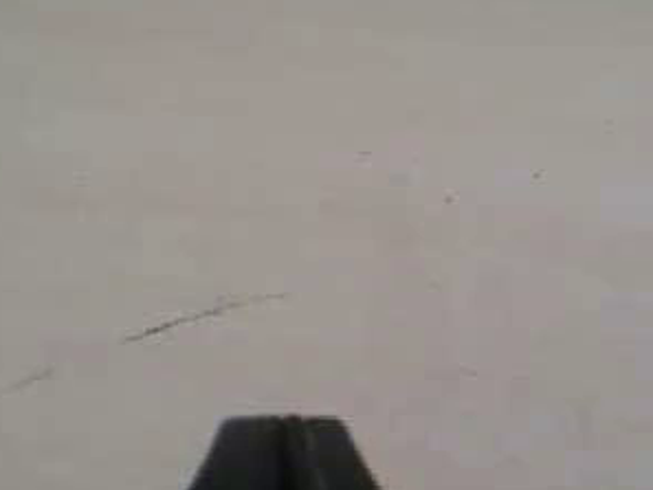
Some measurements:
* **line length the surface at [552, 119] to the surface at [552, 75]:** 1.8 inches.
* **estimated depth of the surface at [552, 75]:** 22.6 inches.
* **sensor-to-surface at [557, 332] distance:** 16.1 inches.
